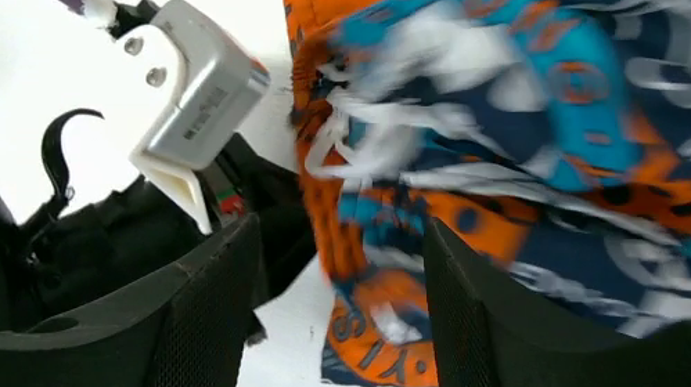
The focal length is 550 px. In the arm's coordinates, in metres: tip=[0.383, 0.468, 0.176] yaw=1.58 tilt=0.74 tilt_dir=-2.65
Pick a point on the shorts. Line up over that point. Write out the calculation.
Shorts: pixel (571, 93)
Going straight down, the gripper lands at: (443, 151)
Offset right in the image: about 0.052 m
Offset up in the image: about 0.030 m
Image right, in the arm's axes = (cos(yaw), sin(yaw)) = (cos(1.58), sin(1.58)) = (-0.009, 1.000)
Image up, in the arm's axes = (-sin(yaw), cos(yaw)) = (-1.000, -0.009)
Move = offset right * image right + offset up * image up = 0.052 * (-0.009, 1.000) + 0.030 * (-1.000, -0.009) = (-0.030, 0.052) m
New position = tip + move = (0.383, 0.468) + (-0.030, 0.052) = (0.353, 0.520) m
Length of the move = sqrt((-0.030)^2 + 0.052^2) = 0.060 m
Lined up before moving (within 0.02 m)? 0.060 >= 0.02, so no
